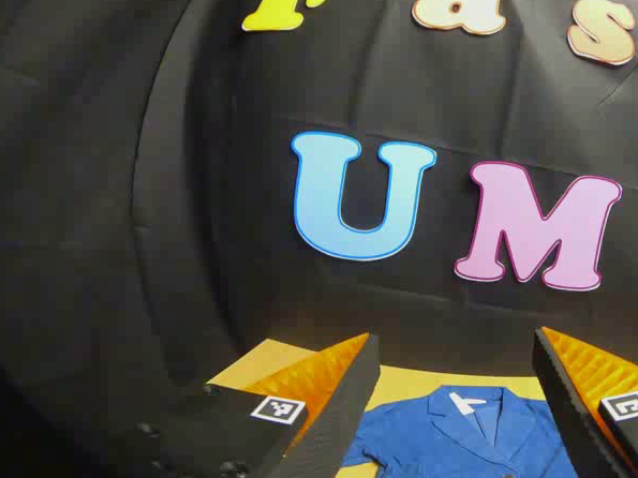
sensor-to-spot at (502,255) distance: 69.2 centimetres.
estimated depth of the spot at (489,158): 66.6 centimetres.
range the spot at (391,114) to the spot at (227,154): 45.8 centimetres.
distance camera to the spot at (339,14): 73.7 centimetres.
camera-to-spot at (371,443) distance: 52.9 centimetres.
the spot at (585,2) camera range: 48.9 centimetres.
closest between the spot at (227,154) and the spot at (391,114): The spot at (391,114).
